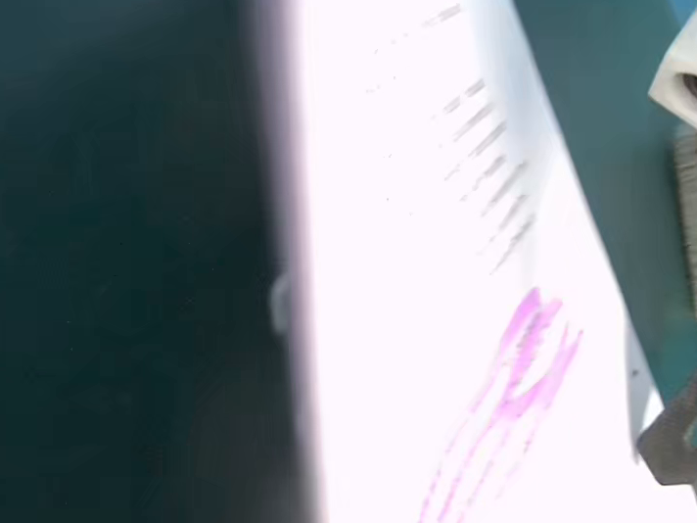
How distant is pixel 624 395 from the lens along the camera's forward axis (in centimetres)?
21.6

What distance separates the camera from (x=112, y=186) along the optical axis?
4.00 inches

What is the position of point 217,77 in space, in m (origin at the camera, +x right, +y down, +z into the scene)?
(-0.023, -0.030, 0.119)

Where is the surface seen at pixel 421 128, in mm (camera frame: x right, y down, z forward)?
(18, -29, 156)

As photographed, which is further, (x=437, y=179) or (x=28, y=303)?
(x=437, y=179)

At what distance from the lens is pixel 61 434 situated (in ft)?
0.298

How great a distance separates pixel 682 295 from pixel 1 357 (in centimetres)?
26.7

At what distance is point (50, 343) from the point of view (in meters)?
0.092

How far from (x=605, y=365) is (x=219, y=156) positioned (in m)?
0.150

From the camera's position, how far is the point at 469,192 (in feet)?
0.551

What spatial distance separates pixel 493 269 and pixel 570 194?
55mm

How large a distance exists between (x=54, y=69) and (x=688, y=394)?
202mm

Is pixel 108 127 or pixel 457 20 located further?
pixel 457 20

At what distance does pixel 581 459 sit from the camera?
19.0 cm

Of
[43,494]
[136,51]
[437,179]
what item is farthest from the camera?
[437,179]

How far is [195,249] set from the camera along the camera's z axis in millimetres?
110

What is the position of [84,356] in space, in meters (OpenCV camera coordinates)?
(-0.037, 0.013, 0.095)

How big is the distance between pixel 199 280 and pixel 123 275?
0.013 metres

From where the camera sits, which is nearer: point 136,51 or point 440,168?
point 136,51

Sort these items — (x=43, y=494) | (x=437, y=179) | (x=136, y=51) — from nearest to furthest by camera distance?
(x=43, y=494) → (x=136, y=51) → (x=437, y=179)

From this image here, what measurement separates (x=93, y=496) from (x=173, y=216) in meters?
0.041

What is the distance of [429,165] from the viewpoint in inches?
6.18

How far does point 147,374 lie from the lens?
0.101m
